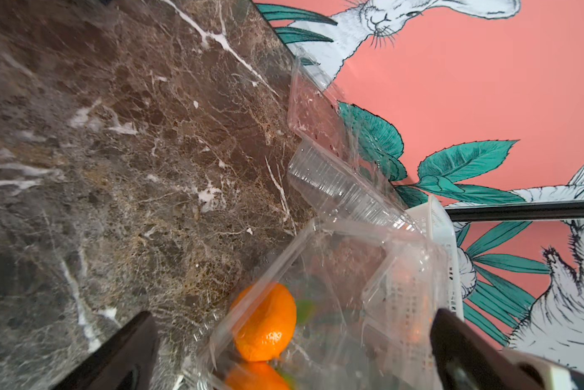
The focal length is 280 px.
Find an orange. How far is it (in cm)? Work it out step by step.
Location: (263, 335)
Endpoints: (252, 313), (289, 342)
Span in the image = sqrt((289 - 252)^2 + (342 - 313)^2) = 47 px
Real span ≈ 4.0 cm
Depth = focal length * real span / span in the image = 280 * 4.0 / 47 = 23.8 cm
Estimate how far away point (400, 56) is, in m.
0.444
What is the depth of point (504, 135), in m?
0.557
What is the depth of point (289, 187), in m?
0.374
